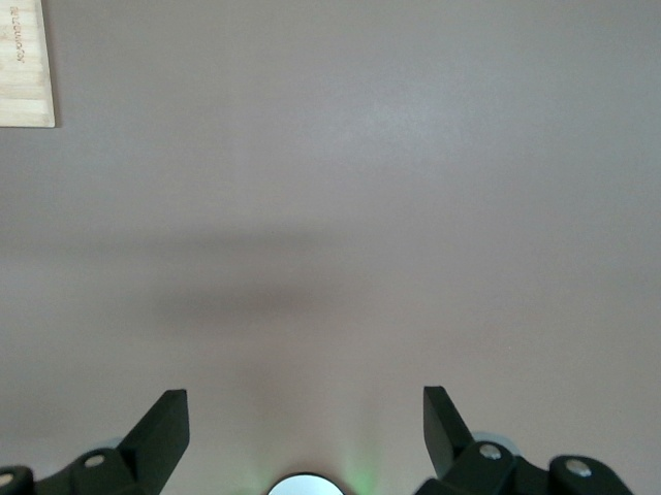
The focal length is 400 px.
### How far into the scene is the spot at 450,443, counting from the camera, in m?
0.114 m.

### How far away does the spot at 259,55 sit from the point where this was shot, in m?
0.562 m.

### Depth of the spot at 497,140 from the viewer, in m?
0.582 m.

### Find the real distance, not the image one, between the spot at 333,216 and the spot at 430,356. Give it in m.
0.280 m.

